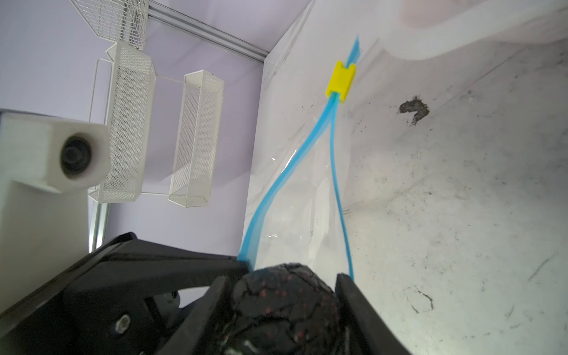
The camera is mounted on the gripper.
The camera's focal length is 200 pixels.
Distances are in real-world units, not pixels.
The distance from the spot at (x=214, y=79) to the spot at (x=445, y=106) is 0.493 m.
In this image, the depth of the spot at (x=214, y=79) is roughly 0.515 m.
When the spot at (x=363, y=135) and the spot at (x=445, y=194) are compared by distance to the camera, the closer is the spot at (x=445, y=194).
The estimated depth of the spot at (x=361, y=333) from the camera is 0.065 m.
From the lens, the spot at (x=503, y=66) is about 0.147 m away.
